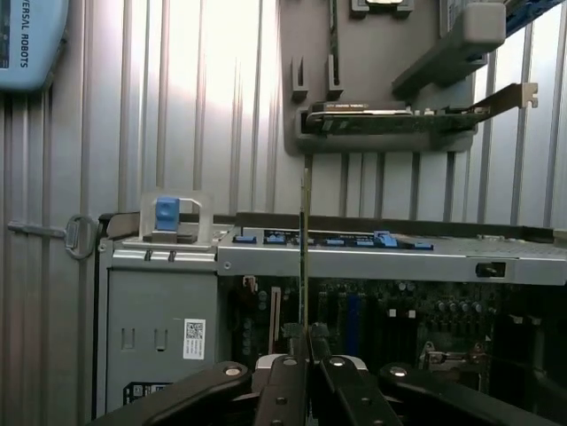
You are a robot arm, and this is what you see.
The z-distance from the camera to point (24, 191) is 36.4cm.
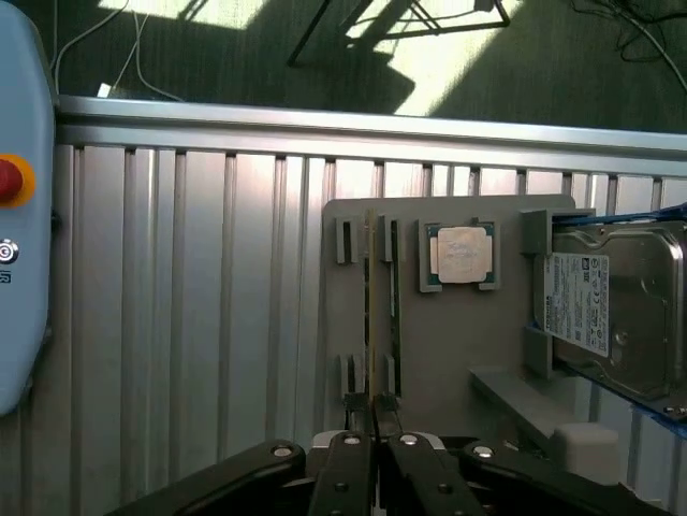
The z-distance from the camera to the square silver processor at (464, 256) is 33.0cm.
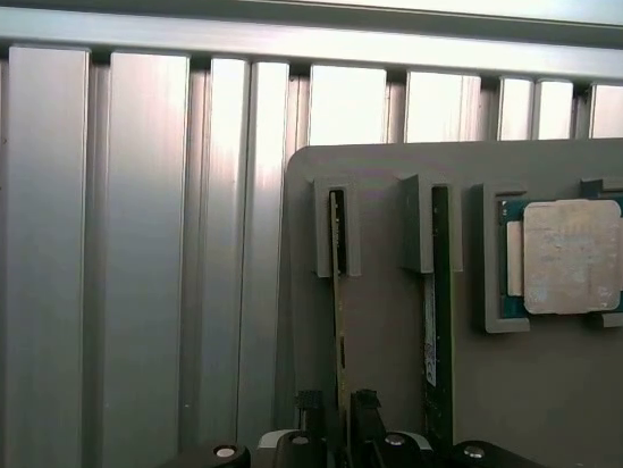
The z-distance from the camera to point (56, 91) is 17.8cm.
